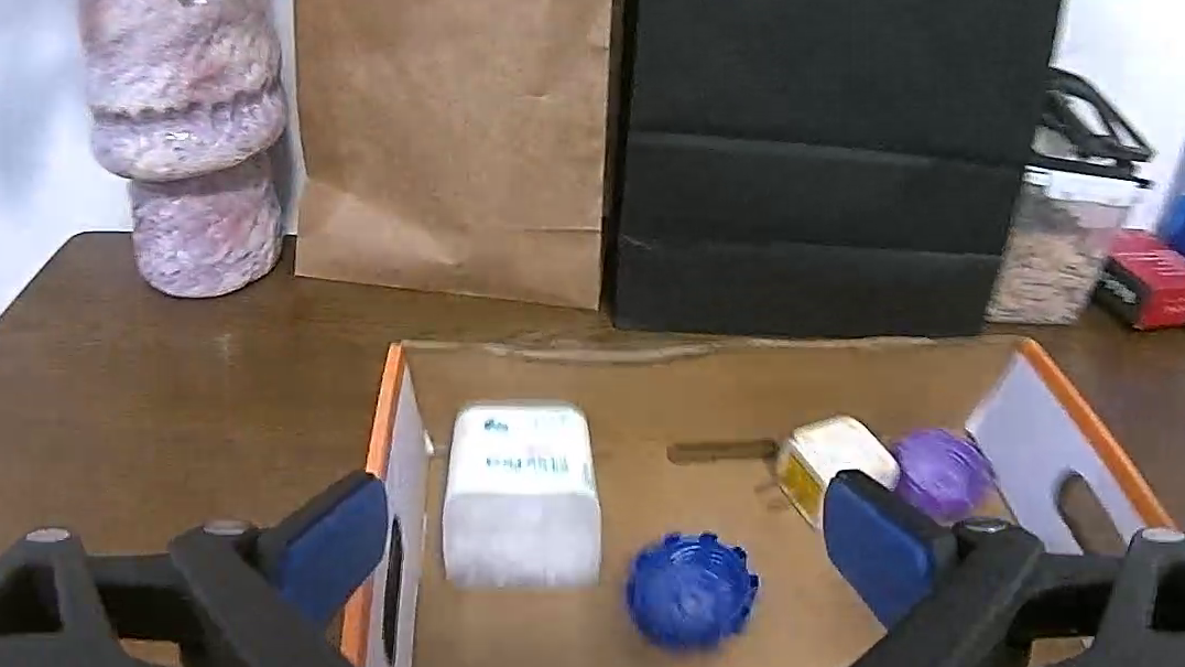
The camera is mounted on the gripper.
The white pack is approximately 0.064 m in width.
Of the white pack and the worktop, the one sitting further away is the worktop.
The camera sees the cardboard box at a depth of 0.391 m.
